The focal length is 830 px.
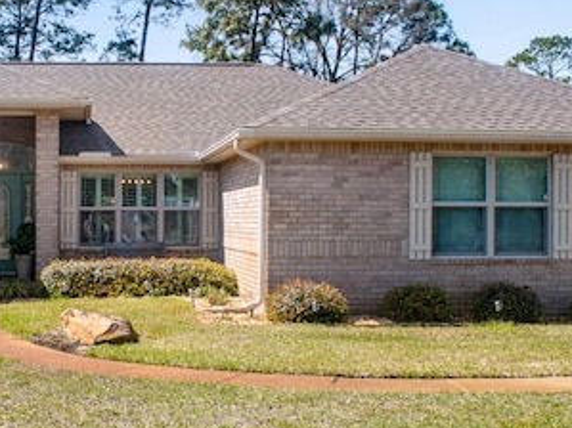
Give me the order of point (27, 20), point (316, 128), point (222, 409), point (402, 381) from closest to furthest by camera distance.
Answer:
point (222, 409) < point (402, 381) < point (316, 128) < point (27, 20)

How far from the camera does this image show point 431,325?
11.5m

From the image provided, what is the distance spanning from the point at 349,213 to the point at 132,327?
142 inches

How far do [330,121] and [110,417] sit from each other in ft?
21.8

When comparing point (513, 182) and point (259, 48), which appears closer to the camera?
point (513, 182)

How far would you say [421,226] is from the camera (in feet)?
40.2

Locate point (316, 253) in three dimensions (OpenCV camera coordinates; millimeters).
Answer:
(415, 557, 11949)

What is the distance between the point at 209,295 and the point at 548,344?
5.37 meters

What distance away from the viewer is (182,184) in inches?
645

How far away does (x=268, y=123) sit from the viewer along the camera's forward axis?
11524 millimetres

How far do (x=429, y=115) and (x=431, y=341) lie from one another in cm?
373

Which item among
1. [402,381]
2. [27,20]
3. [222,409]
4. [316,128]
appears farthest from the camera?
[27,20]

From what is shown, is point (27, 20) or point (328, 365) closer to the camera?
point (328, 365)

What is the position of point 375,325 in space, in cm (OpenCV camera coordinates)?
(117, 149, 1131)

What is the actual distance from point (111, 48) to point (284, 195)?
2755 cm

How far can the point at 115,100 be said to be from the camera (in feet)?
61.6

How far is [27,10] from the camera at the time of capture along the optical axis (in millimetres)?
36162

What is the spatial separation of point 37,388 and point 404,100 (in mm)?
7720

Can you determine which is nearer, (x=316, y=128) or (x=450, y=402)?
(x=450, y=402)

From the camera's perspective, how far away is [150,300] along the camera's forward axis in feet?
42.9

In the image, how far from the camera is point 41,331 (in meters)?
9.92

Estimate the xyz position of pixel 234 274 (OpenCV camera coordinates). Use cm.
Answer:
(-90, 104, 1438)

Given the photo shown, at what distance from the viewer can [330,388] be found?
7.35m
